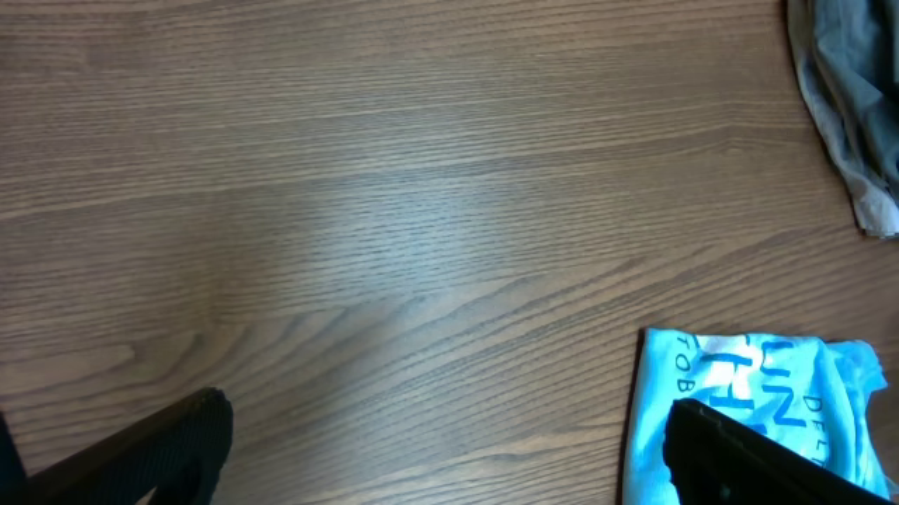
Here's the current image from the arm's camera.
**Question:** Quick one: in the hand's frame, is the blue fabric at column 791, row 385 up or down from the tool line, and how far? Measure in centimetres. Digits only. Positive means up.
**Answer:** -18

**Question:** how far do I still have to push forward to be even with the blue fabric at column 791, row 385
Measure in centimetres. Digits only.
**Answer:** 21

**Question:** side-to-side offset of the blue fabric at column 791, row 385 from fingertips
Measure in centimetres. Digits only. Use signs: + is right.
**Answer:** 28

